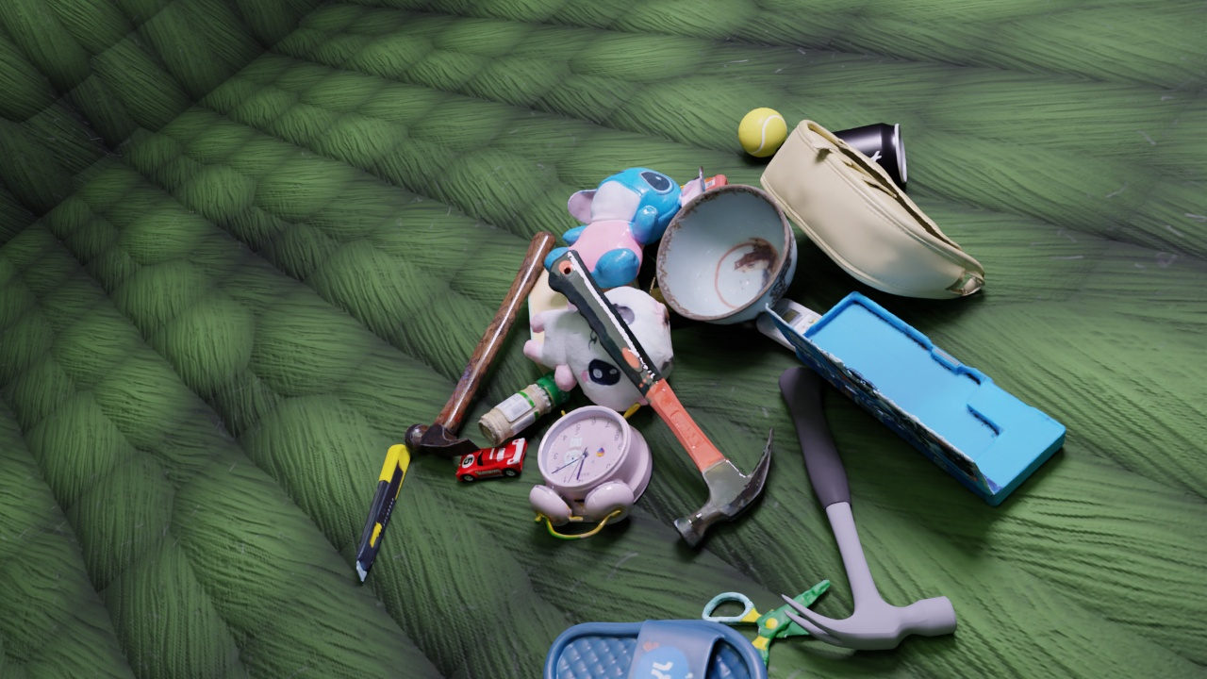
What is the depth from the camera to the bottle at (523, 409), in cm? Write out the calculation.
Edges: (483, 436), (557, 385)
Actual size parallel to the image plane: about 10.3 cm
Apparent size = sqrt((557 - 483)^2 + (436 - 385)^2) = 90 px
Focal length: about 870 px
Depth = focal length * actual size / apparent size = 870 * 10.3 / 90 = 99.6 cm
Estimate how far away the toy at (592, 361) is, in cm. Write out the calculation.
Edges: (524, 348), (673, 348)
Actual size parallel to the image plane: about 16.8 cm
Apparent size = 673 - 524 = 149 px
Depth = focal length * actual size / apparent size = 870 * 16.8 / 149 = 98.1 cm
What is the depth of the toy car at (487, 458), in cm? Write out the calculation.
Edges: (456, 474), (525, 454)
Actual size parallel to the image plane: about 8.2 cm
Apparent size = sqrt((525 - 456)^2 + (474 - 454)^2) = 72 px
Depth = focal length * actual size / apparent size = 870 * 8.2 / 72 = 99.1 cm
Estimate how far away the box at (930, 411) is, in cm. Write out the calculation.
Edges: (777, 307), (1018, 487)
Actual size parallel to the image plane: about 26.9 cm
Apparent size = sqrt((1018 - 777)^2 + (487 - 307)^2) = 301 px
Depth = focal length * actual size / apparent size = 870 * 26.9 / 301 = 77.8 cm
